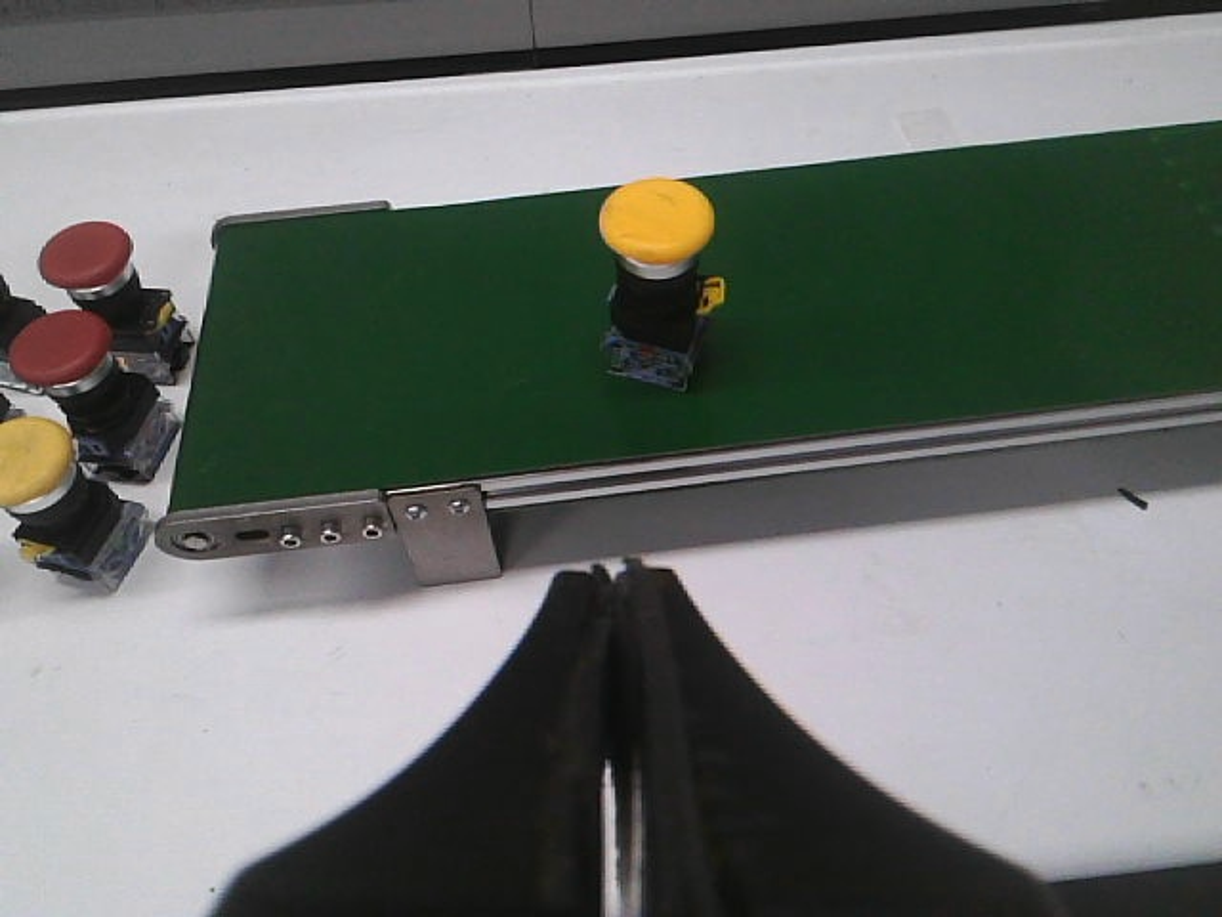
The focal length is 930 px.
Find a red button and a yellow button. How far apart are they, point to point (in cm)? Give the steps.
Red button: at (83, 256), depth ~ 40.2 cm
Yellow button: at (655, 220), depth ~ 30.7 cm
Gap across the image ~ 23.9 cm
Depth gap = 40.2 - 30.7 = 9.5 cm
Straight-line distance = sqrt(gap across the image**2 + depth gap**2) = sqrt(23.9**2 + 9.5**2) = 25.7 cm
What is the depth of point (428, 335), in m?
0.38
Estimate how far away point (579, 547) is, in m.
0.40
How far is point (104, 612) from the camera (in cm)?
38.6
